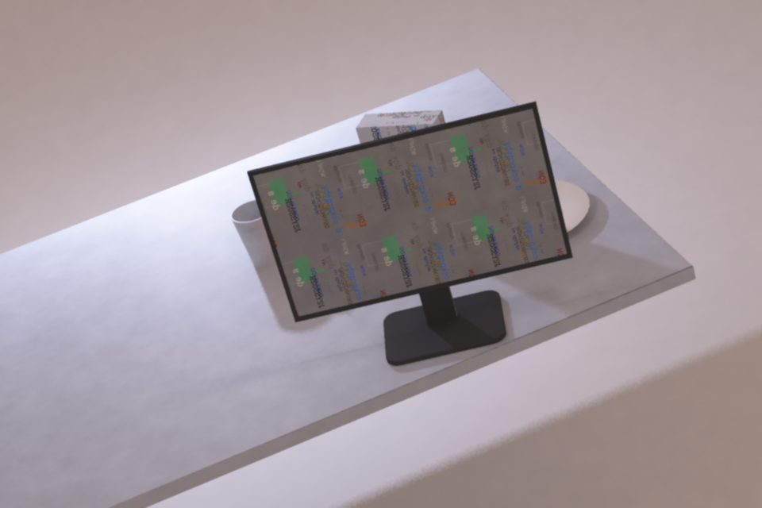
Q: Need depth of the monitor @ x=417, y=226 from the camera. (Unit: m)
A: The monitor @ x=417, y=226 sits about 3.57m away.
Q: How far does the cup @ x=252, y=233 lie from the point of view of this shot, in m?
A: It's roughly 3.99m from the lens.
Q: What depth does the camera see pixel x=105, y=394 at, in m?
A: 3.78m from the camera.
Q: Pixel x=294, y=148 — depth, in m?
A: 4.45m, roughly.
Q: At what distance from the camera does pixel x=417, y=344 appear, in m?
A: 3.65m.
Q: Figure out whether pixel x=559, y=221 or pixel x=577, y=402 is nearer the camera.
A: Should be pixel x=559, y=221.
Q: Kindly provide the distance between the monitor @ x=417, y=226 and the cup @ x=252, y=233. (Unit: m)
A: It comes to 0.53m.
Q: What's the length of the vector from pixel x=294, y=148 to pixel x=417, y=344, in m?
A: I'd say 0.93m.
